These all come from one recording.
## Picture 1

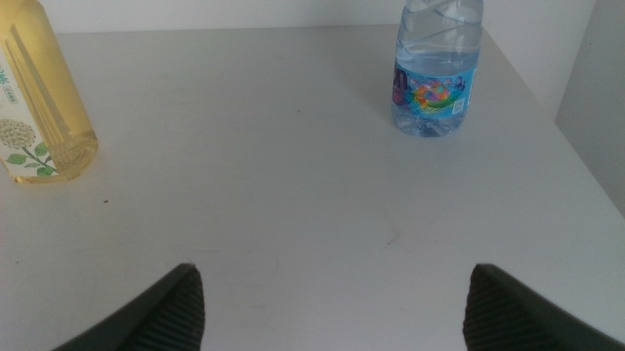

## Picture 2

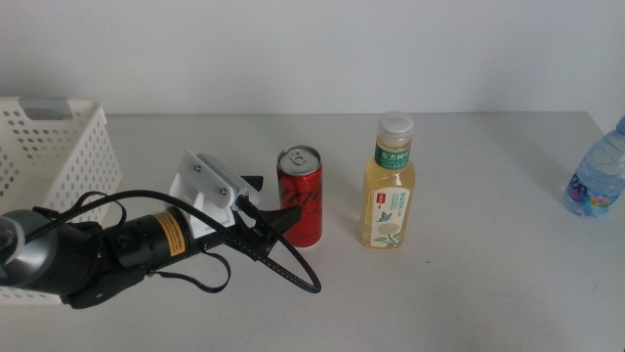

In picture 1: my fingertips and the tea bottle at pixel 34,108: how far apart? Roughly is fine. 0.29 m
